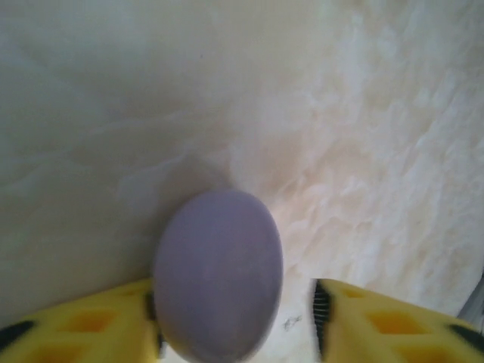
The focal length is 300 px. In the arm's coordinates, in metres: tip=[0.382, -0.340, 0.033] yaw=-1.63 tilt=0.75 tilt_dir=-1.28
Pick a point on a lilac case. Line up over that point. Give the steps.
Lilac case: at (218, 272)
Where the gripper would land: (239, 292)
Gap right in the picture ≈ -0.015 m
Gap up in the picture ≈ 0.016 m
Picture right, in the arm's axes = (cos(yaw), sin(yaw)) = (cos(-1.63), sin(-1.63)) = (-0.059, -0.998)
Picture up, in the arm's axes = (-sin(yaw), cos(yaw)) = (0.998, -0.059)
Move = gap right · picture right + gap up · picture up = -0.015 · (-0.059, -0.998) + 0.016 · (0.998, -0.059) = (0.017, 0.014) m
Target = tip + move = (0.382, -0.340) + (0.017, 0.014) = (0.399, -0.326) m
Length of the move = √(0.017² + 0.014²) = 0.022 m
Lined up before the move (within 0.02 m)? 0.022 ≥ 0.02, so no
